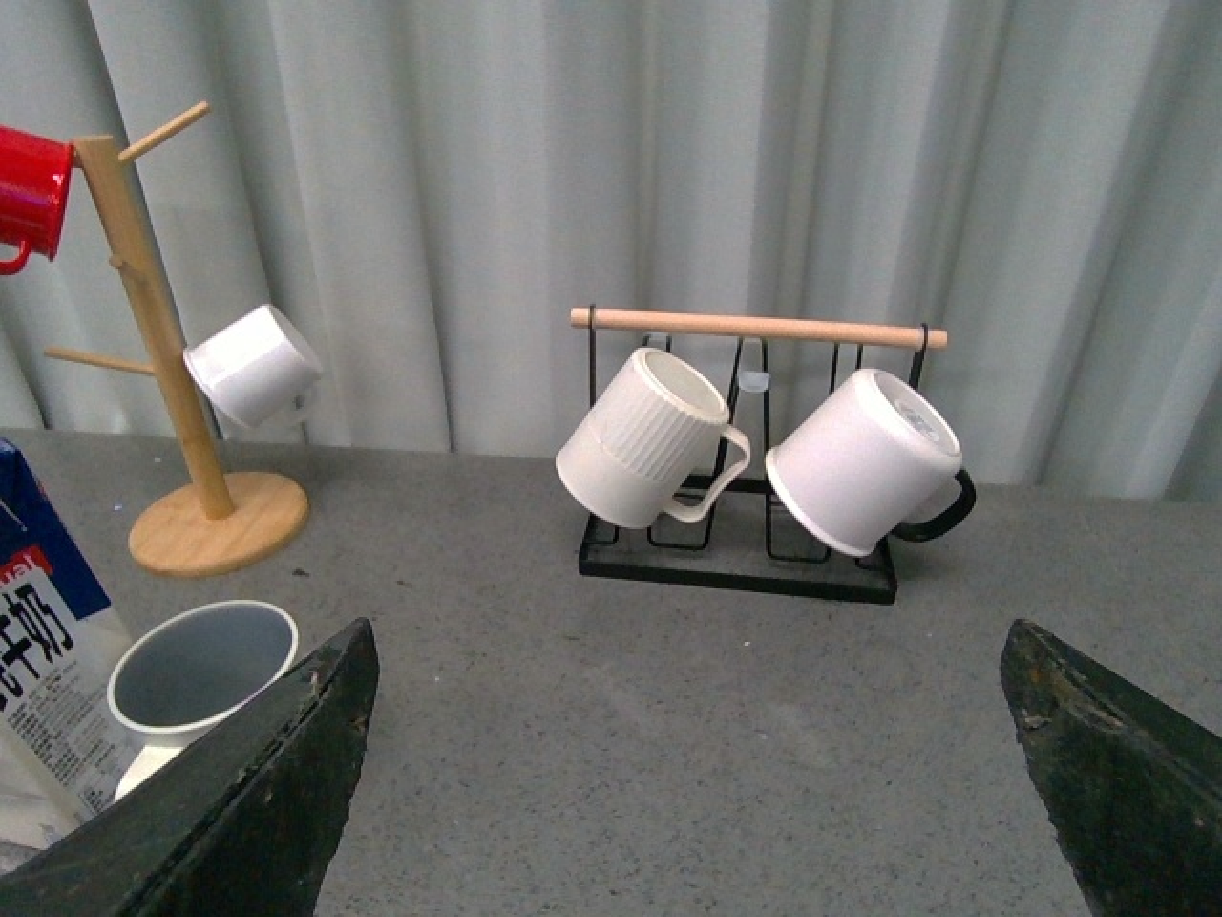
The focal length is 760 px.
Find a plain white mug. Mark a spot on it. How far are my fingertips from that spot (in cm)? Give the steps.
Where the fingertips would meet: at (671, 638), depth ≈ 10.0 cm
Plain white mug: at (863, 461), depth ≈ 45.0 cm
Forward = object depth − fingertip depth = 45.0 − 10.0 = 35.0 cm
Right of the fingertips ≈ 14.1 cm
Down from the fingertips ≈ -2.6 cm
Distance = √(forward² + right² + down²) = √(35.0² + 14.1² + (-2.6)²) = 37.8 cm
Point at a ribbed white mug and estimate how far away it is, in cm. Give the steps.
Pixel: (648, 440)
Edge pixels: (603, 520), (711, 382)
Apparent size = √((711 − 603)² + (520 − 382)²) = 175 px
Physical size ≈ 11.6 cm
Depth = focal length × physical size / apparent size = 760 × 11.6 / 175 = 50.4 cm
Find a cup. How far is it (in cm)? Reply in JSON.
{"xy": [193, 677], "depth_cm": 38.2}
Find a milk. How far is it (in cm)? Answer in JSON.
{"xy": [39, 652], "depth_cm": 32.3}
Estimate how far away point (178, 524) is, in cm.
59.2
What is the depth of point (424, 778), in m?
0.41
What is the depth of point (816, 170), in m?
0.59
